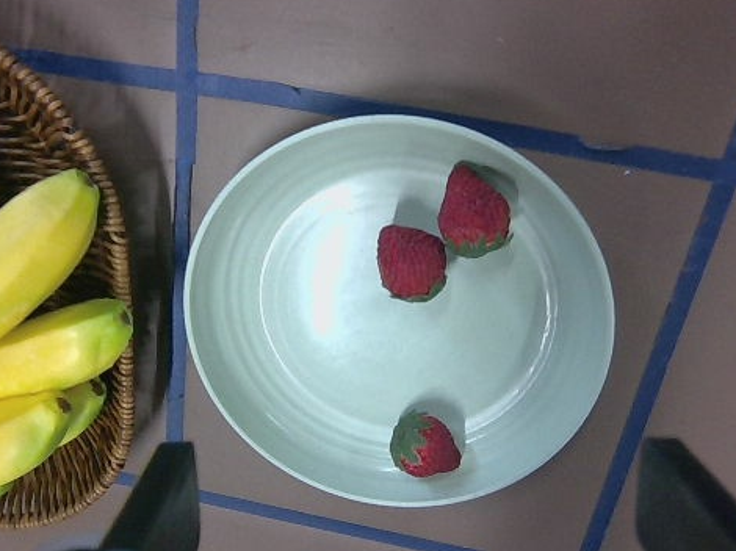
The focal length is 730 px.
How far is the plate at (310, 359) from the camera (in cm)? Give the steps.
Actual size ≈ 19.4 cm
Opposite edges: (185, 311), (613, 311)
Size in pixels = 613 - 185 = 428 px
Distance from the camera = focal length · actual size / size in pixels = 730 · 19.4 / 428 = 33.1 cm
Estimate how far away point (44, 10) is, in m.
0.323
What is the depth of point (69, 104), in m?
0.339
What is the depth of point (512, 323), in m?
0.342
